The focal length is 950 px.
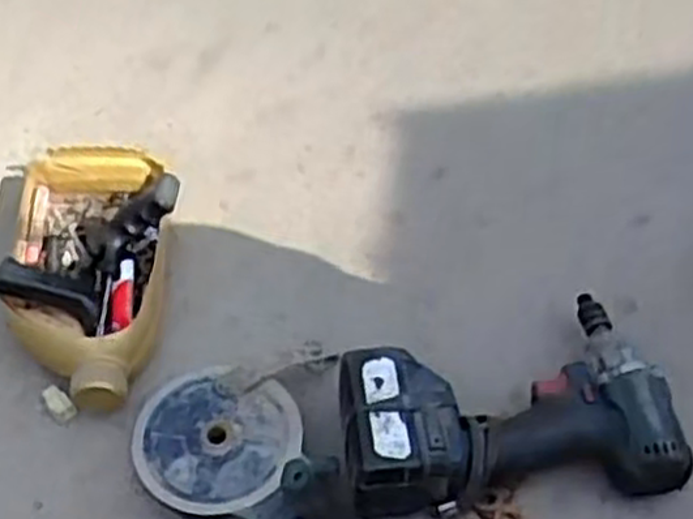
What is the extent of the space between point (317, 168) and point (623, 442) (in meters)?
0.369

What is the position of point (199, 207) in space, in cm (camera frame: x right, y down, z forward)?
(-13.3, -4.6, 85.5)

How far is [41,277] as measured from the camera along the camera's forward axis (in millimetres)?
748

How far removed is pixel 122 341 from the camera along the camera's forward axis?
722 mm

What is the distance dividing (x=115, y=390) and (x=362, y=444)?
19.7 centimetres

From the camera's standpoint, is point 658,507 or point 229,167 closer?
point 658,507

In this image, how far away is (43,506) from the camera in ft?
2.284

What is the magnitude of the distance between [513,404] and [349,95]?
1.082 feet

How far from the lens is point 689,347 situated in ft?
2.465

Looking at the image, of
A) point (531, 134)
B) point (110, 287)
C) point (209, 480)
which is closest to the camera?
point (209, 480)

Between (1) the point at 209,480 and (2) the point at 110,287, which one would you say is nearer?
(1) the point at 209,480

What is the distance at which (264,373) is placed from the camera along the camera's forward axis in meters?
0.716

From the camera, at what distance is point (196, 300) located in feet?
2.593

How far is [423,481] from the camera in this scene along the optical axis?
2.099 feet

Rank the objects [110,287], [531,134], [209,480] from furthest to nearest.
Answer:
1. [531,134]
2. [110,287]
3. [209,480]

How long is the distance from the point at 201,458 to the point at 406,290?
0.727ft

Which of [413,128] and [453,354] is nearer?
[453,354]

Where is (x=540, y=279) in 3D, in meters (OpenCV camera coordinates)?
(0.156, 0.016, 0.772)

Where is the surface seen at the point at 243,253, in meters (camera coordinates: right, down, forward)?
(-0.087, -0.005, 0.804)

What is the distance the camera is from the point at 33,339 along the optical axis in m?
0.733

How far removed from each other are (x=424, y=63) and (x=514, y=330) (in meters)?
0.269

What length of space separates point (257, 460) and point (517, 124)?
0.379 meters

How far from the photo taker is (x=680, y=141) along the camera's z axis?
84.4 centimetres
